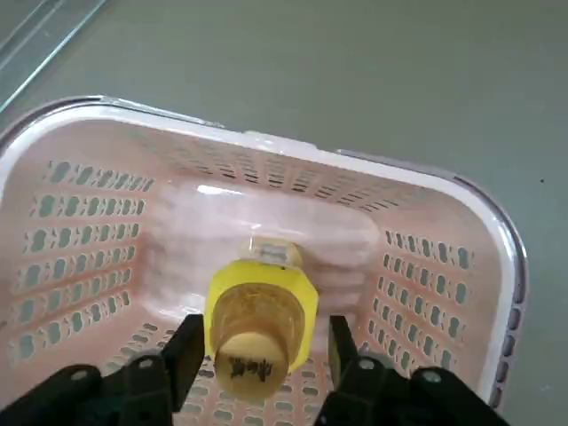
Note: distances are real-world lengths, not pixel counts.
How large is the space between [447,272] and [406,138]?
0.564ft

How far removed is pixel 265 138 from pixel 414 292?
0.570 feet

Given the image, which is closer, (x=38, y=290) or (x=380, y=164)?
(x=380, y=164)

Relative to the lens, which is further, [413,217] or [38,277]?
[413,217]

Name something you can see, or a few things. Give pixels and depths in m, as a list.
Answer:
- yellow drink (258,311): 0.154 m
- pink basket (426,258): 0.259 m

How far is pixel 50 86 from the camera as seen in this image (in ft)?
1.128

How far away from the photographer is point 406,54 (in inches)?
13.86

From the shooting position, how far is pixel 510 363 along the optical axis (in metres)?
0.189

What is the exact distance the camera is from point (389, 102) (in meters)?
0.354

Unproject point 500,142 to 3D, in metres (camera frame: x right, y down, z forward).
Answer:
(0.225, -0.079, 0.358)

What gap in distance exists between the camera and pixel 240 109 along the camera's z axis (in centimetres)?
35.0

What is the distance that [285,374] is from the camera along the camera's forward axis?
136 millimetres

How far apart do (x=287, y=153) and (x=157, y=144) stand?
90 mm

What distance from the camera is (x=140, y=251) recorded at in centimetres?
33.9

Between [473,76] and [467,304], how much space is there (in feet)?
0.857

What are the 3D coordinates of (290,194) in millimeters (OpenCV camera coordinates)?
(5, -23, 343)

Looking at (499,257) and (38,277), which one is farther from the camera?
(38,277)

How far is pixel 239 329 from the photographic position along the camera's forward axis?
142 millimetres
